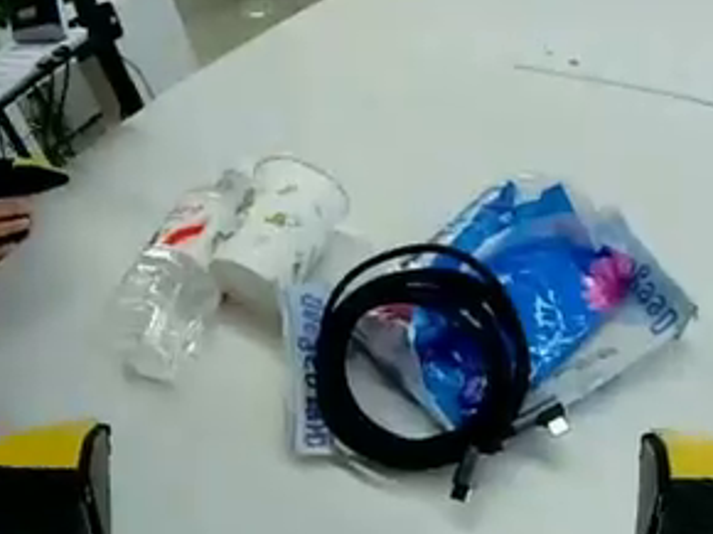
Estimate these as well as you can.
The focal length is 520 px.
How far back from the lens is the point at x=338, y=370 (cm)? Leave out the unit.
25.2
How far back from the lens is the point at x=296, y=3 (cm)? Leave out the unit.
346.7
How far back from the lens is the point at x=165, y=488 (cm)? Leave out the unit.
25.3
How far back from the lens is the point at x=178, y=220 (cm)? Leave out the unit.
33.0
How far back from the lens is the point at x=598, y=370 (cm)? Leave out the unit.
22.9
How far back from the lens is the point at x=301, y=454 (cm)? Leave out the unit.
25.4
